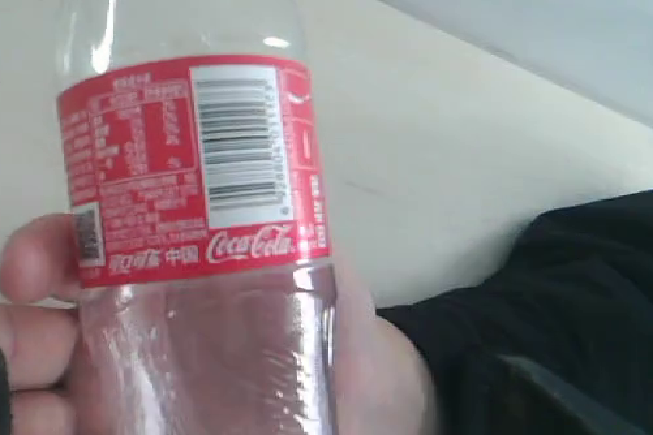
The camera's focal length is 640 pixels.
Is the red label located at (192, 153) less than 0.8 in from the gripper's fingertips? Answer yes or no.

no

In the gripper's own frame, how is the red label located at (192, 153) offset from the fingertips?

0.5 in left, then 1.7 in up, then 0.7 in forward

